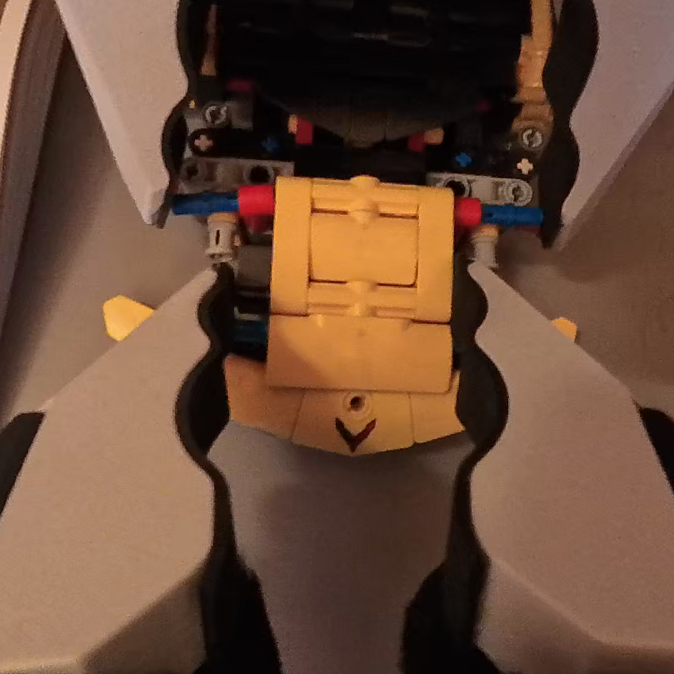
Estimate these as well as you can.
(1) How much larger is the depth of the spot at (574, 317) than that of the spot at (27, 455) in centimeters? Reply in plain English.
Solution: I'd say 10.5 centimeters.
